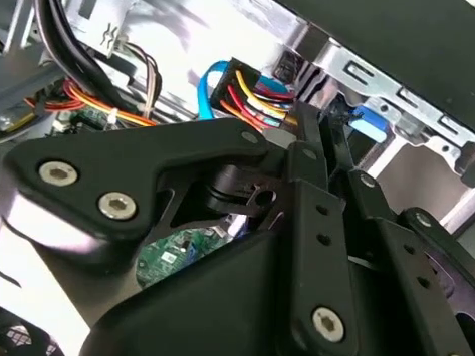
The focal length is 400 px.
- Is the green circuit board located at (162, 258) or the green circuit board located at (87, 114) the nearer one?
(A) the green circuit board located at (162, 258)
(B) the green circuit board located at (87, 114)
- B
